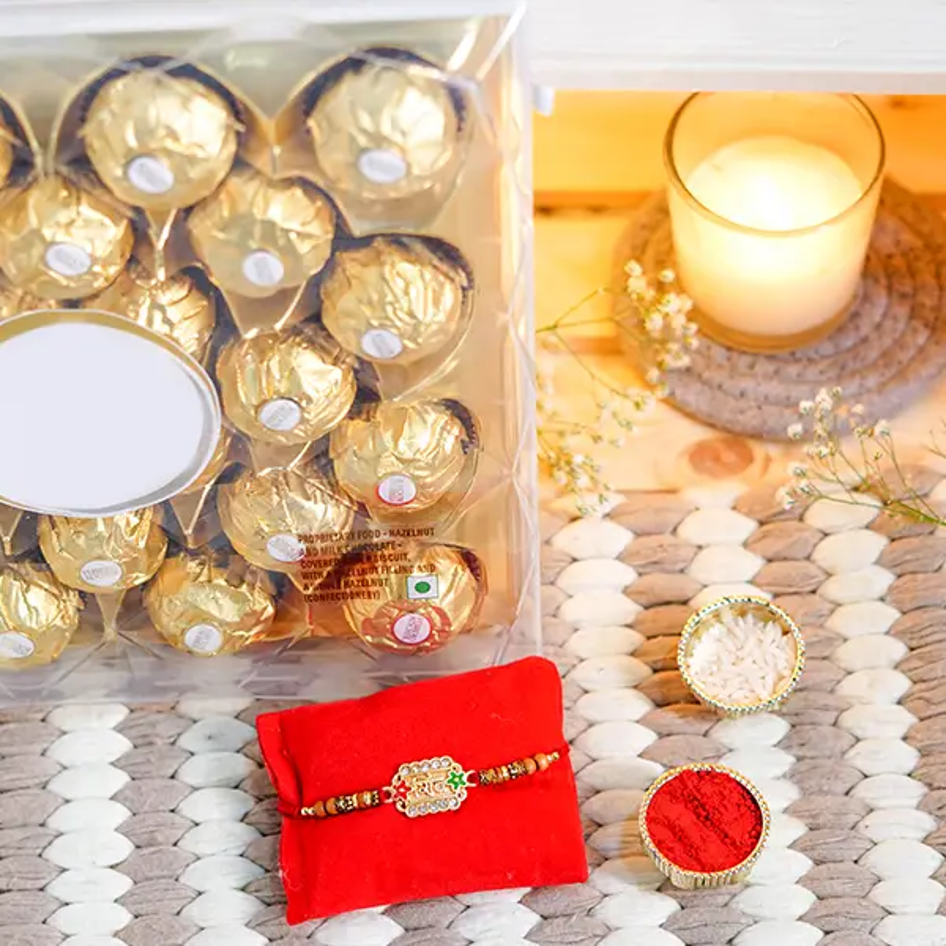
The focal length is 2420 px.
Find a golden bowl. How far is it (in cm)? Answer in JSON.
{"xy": [699, 875], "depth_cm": 60.2}
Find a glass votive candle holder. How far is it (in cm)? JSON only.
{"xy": [771, 210], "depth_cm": 67.7}
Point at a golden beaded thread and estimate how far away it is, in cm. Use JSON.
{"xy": [432, 787], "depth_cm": 61.1}
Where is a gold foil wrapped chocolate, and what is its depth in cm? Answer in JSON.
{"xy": [160, 139], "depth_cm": 52.5}
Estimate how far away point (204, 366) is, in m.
0.57
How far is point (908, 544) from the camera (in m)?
0.66
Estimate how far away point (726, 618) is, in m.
0.65
